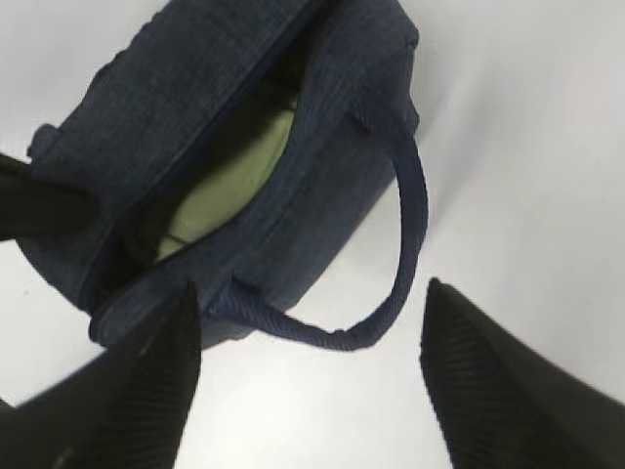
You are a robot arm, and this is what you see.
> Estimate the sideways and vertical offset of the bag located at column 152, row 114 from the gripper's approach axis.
Left by 7.4 centimeters; up by 2.2 centimeters.
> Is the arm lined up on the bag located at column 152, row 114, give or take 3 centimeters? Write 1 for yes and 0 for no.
0
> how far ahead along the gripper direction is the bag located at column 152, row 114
Approximately 13.6 centimeters.
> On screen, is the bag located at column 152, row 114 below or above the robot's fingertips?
Above.
